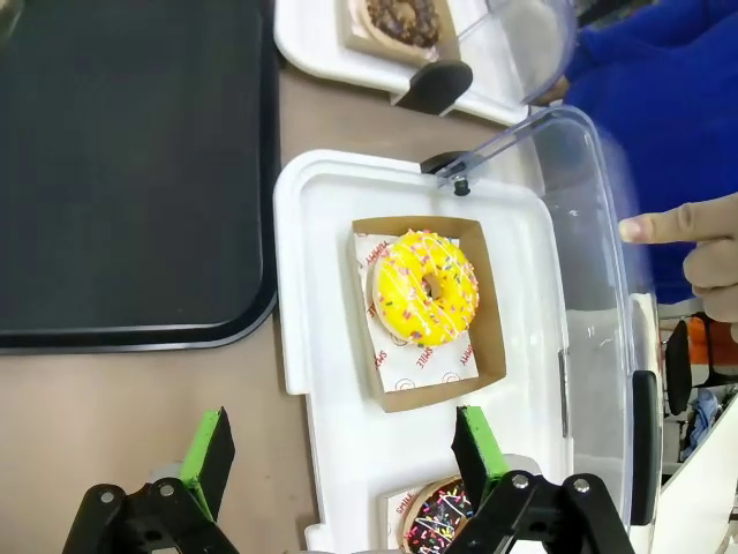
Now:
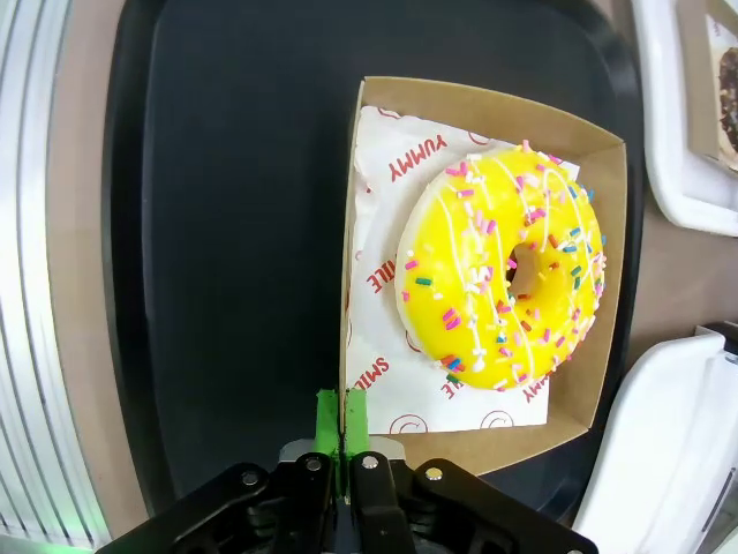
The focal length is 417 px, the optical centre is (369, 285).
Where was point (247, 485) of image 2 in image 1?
on the gripper
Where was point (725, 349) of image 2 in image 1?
[424, 171]
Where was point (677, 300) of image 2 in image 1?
[357, 144]
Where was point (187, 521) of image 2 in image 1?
on the gripper
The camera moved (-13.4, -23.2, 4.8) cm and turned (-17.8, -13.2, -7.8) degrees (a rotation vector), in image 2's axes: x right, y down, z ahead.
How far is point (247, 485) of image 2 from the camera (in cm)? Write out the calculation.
Same point in image 1: it moves with the camera, so can't triangulate
Depth ≈ 8.8 cm
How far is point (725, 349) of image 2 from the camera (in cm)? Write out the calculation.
Same point in image 1: (424, 171)
Lens distortion: too large to triangulate
Depth ≈ 23.2 cm
